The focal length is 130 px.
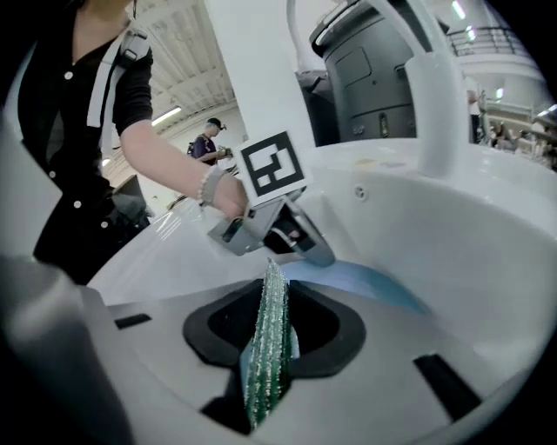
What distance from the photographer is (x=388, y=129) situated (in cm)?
31.9

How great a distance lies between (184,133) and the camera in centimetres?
322.5

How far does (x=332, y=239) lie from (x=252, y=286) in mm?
215

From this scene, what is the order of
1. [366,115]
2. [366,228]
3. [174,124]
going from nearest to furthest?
[366,228] < [366,115] < [174,124]

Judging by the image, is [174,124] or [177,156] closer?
[177,156]

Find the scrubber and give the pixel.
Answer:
[268, 348]

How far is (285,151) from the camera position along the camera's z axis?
11.5 cm

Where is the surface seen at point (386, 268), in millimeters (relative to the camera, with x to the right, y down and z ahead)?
(153, 75, 146)

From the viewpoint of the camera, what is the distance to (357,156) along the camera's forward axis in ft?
0.722

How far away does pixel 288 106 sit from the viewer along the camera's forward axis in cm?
42.8

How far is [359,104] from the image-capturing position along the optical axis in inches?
14.40

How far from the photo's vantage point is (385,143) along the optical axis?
0.580 ft

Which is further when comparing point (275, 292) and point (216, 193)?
point (216, 193)

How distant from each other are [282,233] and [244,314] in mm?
100

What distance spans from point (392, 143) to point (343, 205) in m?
0.143

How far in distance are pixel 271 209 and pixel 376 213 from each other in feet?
0.469

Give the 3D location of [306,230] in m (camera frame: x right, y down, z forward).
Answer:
(0.033, 0.017, 0.147)

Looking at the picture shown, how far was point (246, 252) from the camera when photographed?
175mm

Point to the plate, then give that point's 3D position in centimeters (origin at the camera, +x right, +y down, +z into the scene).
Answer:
(365, 282), at (11.8, 9.0, 14.5)
